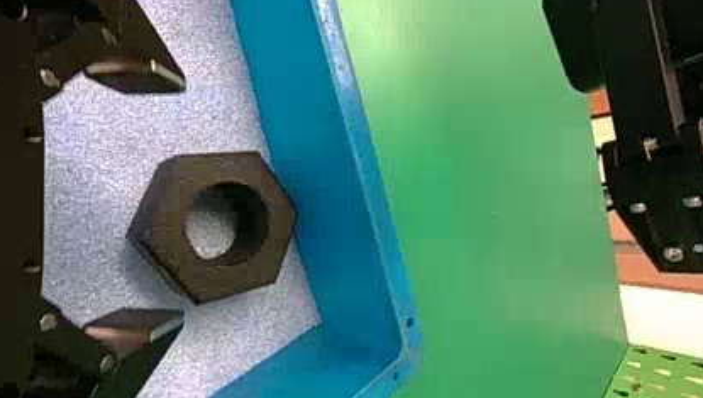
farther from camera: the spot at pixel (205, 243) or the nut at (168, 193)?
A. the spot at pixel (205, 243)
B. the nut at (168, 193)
A. the spot at pixel (205, 243)

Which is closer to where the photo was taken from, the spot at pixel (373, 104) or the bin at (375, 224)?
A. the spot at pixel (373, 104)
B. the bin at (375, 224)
B. the bin at (375, 224)

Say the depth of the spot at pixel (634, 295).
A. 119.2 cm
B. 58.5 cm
A. 119.2 cm

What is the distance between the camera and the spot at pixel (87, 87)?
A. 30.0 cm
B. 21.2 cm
B. 21.2 cm

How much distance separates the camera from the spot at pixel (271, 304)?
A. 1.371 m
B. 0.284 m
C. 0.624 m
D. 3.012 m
B. 0.284 m

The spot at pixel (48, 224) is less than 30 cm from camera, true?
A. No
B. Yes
B. Yes

